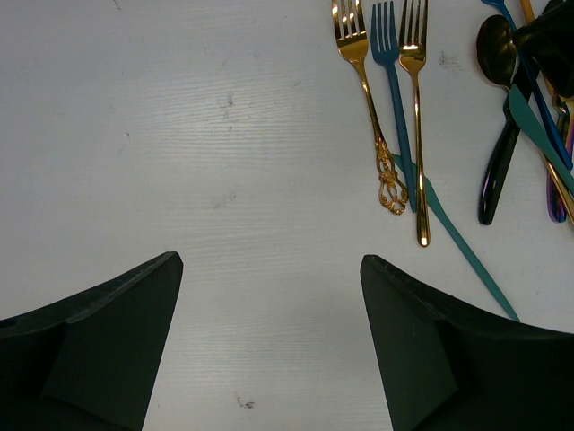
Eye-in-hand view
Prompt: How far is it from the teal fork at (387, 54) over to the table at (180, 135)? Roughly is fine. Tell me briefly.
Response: About 19 cm.

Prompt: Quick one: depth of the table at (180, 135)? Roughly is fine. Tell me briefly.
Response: I'd estimate 31 cm.

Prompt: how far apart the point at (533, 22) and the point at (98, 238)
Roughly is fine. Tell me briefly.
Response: That's roughly 42 cm.

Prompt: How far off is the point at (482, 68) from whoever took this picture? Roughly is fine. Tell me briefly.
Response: Estimated at 29 cm.

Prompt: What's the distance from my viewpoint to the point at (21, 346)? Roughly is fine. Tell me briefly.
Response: 6 cm, roughly.

